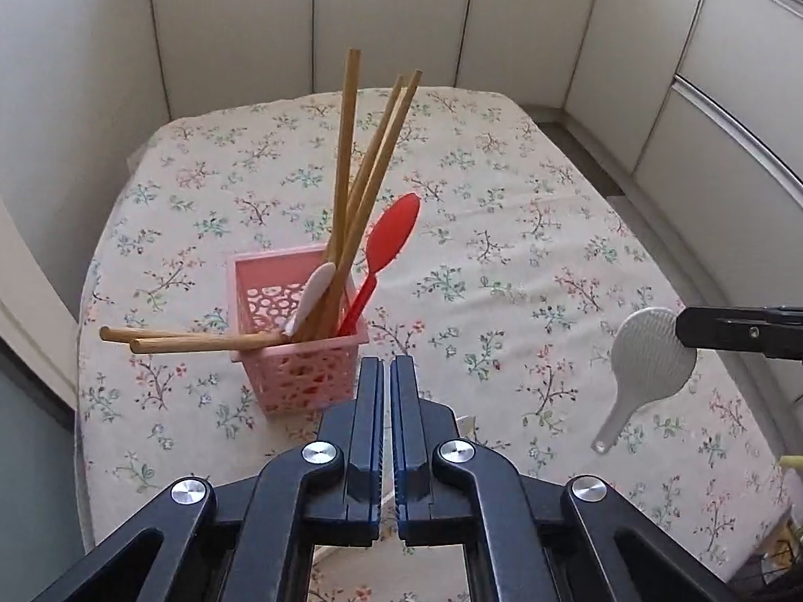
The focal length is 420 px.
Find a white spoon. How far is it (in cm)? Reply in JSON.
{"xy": [319, 281], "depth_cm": 22.6}
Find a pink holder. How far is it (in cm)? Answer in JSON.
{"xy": [301, 374], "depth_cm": 25.2}
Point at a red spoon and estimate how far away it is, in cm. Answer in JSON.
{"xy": [396, 222], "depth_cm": 19.0}
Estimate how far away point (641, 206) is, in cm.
102.4
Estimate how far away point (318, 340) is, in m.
0.226
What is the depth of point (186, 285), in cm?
36.3
